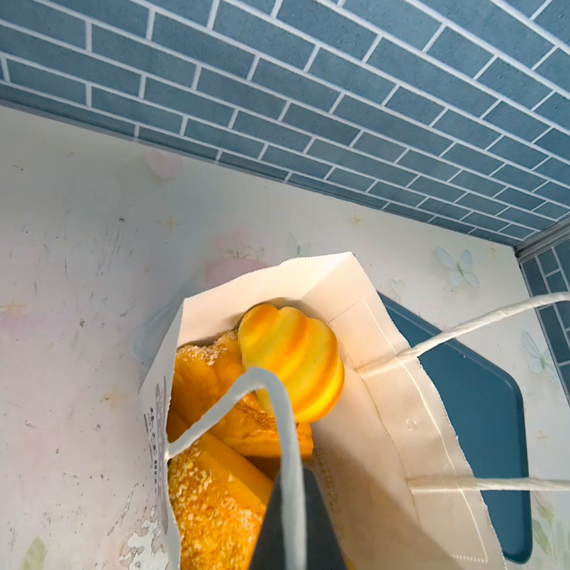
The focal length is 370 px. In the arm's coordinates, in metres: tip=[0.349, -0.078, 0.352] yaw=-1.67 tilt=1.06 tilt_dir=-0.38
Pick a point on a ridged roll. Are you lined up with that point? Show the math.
Ridged roll: pixel (294, 363)
Going straight down, the gripper lands at: (175, 496)
Gap right in the image ≈ 0.051 m
Gap up in the image ≈ 0.063 m
Image right, in the arm's axes = (cos(yaw), sin(yaw)) = (cos(-1.67), sin(-1.67)) = (-0.099, -0.995)
Image up, in the arm's axes = (-sin(yaw), cos(yaw)) = (0.995, -0.099)
Move = gap right * image right + gap up * image up = 0.051 * (-0.099, -0.995) + 0.063 * (0.995, -0.099) = (0.058, -0.057) m
Goal = tip + move = (0.349, -0.078) + (0.058, -0.057) = (0.407, -0.135) m
Length of the move = sqrt(0.058^2 + (-0.057)^2) = 0.081 m
Lined up (within 0.02 m)? 0.081 >= 0.02, so no
